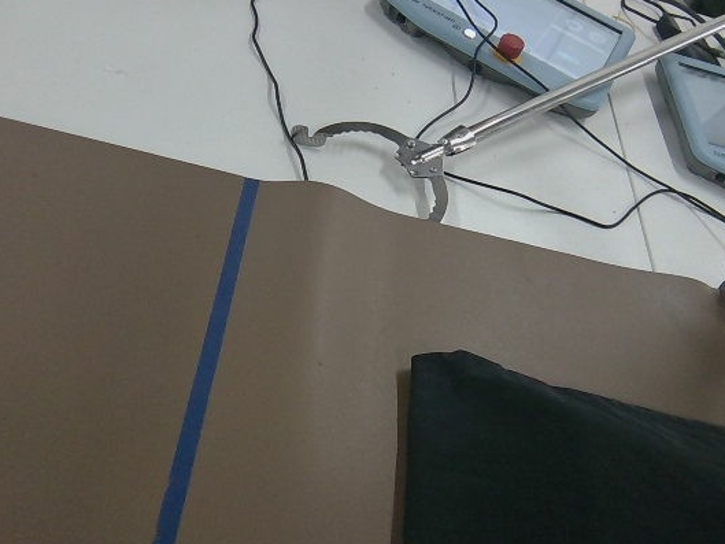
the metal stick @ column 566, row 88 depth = 27.9 in
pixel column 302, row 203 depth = 17.0 in
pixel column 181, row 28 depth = 26.5 in
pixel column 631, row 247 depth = 26.2 in
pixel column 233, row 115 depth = 24.4 in
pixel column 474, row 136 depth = 25.5 in
